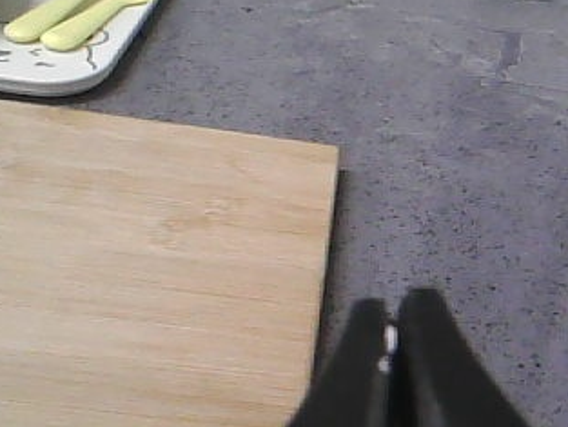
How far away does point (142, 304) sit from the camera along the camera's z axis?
1.172 feet

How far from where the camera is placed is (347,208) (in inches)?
17.91

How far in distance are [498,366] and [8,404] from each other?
183 mm

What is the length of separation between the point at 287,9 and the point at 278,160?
0.857 feet

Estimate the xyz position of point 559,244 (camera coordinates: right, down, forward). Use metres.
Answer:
(0.139, 0.016, 0.442)

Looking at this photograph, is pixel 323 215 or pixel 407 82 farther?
pixel 407 82

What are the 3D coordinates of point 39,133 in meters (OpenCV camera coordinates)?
(-0.120, -0.040, 0.457)

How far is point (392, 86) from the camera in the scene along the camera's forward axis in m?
0.582

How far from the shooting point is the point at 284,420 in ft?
1.029

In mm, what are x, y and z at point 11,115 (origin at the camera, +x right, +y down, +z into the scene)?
(-136, -50, 468)

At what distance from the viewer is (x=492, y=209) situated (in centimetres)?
46.5

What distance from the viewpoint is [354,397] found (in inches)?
3.54

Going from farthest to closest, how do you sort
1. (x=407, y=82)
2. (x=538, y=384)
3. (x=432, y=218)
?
(x=407, y=82)
(x=432, y=218)
(x=538, y=384)

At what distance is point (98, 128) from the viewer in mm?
465

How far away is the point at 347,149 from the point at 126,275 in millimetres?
176

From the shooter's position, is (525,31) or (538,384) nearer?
(538,384)

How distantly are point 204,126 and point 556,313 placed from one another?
224 mm

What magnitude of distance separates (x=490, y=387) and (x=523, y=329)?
1.015 ft

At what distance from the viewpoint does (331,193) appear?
434 mm

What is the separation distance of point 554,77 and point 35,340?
42.4cm

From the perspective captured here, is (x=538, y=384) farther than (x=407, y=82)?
No

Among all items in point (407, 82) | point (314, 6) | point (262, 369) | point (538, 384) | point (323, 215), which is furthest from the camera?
point (314, 6)

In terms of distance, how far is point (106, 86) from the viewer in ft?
1.782
